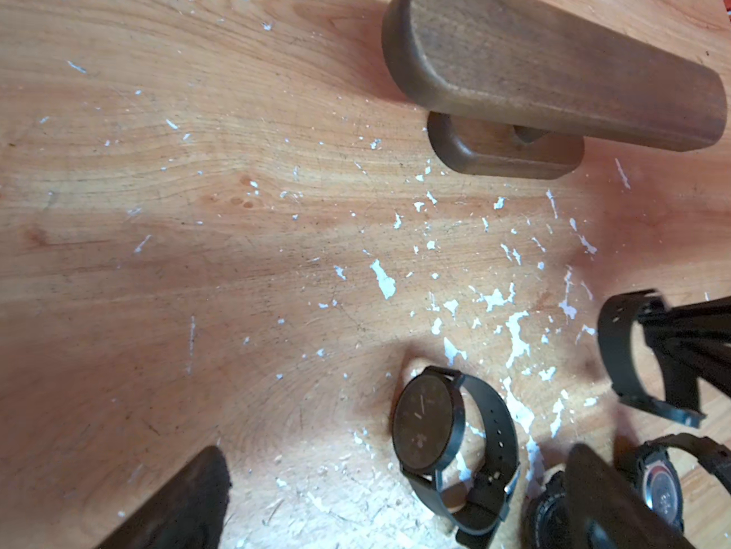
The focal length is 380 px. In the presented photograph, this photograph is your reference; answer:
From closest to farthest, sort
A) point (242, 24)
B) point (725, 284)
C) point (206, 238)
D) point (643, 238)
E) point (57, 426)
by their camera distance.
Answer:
1. point (57, 426)
2. point (206, 238)
3. point (242, 24)
4. point (643, 238)
5. point (725, 284)

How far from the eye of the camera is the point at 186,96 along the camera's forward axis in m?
0.178

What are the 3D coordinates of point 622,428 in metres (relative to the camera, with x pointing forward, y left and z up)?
(0.257, -0.179, -0.100)

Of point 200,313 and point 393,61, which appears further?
point 200,313

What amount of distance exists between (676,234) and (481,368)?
0.861 ft

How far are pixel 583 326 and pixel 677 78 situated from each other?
0.515 feet

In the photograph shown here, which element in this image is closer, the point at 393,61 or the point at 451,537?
the point at 393,61

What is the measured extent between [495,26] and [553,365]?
0.190 metres

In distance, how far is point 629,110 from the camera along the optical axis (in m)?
0.187

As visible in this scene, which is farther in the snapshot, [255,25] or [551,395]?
[551,395]

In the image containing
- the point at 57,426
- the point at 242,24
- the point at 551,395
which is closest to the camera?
the point at 57,426

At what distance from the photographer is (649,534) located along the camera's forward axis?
0.216ft

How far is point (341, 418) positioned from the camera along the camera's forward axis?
18.2cm

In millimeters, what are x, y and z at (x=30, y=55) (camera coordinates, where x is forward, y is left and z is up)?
(157, 133, 82)

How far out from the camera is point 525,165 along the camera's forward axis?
242mm

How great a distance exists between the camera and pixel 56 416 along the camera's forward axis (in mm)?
143

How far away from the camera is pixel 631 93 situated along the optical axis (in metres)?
0.188

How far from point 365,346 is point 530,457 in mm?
121

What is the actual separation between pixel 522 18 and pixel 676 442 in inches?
9.51

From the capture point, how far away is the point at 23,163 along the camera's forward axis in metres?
0.150

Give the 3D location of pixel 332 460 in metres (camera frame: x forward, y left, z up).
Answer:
(0.178, 0.014, -0.078)

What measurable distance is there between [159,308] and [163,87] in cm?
9.4

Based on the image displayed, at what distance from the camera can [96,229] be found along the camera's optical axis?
15.6 centimetres
